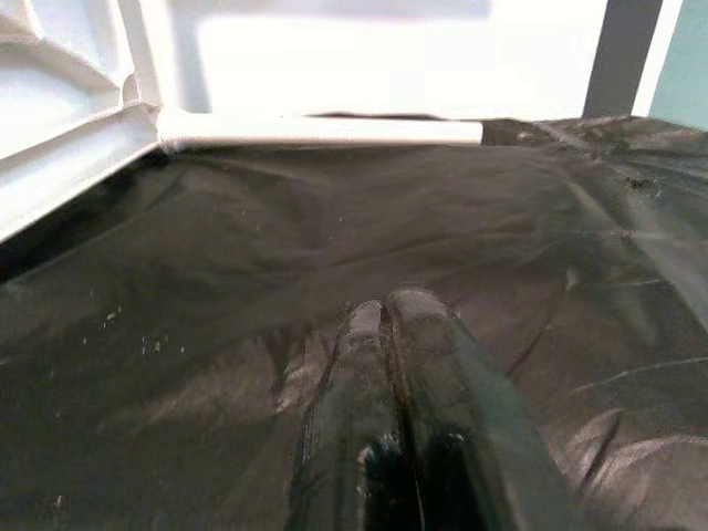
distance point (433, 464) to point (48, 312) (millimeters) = 249
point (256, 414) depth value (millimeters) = 195
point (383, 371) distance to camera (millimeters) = 69
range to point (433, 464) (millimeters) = 58
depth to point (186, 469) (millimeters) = 171
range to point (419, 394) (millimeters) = 63
